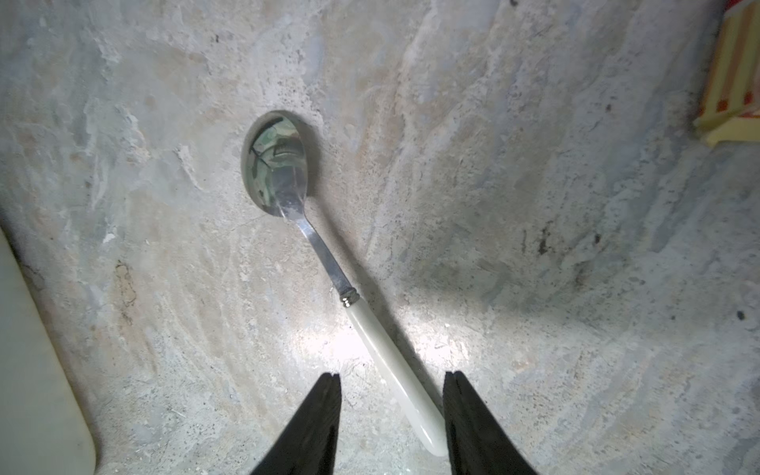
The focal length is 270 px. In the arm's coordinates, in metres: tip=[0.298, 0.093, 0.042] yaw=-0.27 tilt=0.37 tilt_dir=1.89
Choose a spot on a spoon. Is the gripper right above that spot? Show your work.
Spoon: at (273, 164)
Where the gripper would land: (402, 332)
Error right in the image: about -0.061 m
Error up in the image: about 0.075 m
Image right, in the arm's axes = (cos(yaw), sin(yaw)) = (cos(-0.27), sin(-0.27)) = (0.964, -0.267)
Image up, in the arm's axes = (-sin(yaw), cos(yaw)) = (0.267, 0.964)
Move = error right * image right + error up * image up = -0.061 * (0.964, -0.267) + 0.075 * (0.267, 0.964) = (-0.039, 0.089) m
New position = tip + move = (0.298, 0.093) + (-0.039, 0.089) = (0.259, 0.182) m
Distance to move = sqrt((-0.039)^2 + 0.089^2) = 0.097 m
Lined up (within 0.02 m)? 0.097 >= 0.02, so no
